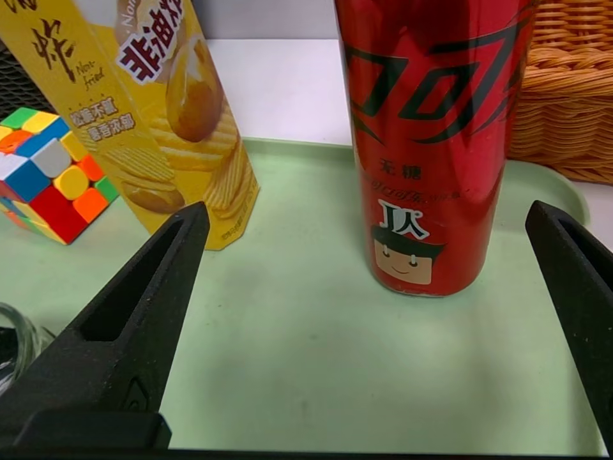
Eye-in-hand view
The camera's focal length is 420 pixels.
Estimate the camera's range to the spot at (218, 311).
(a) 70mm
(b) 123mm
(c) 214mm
(c) 214mm
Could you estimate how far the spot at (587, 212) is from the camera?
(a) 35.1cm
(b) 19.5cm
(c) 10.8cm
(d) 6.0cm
(b) 19.5cm
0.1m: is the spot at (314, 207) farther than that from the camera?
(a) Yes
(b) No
(a) Yes
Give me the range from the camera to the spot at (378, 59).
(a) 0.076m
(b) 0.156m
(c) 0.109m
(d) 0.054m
(c) 0.109m
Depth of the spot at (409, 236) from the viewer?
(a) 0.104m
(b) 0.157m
(b) 0.157m
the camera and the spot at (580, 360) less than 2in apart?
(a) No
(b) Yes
(a) No
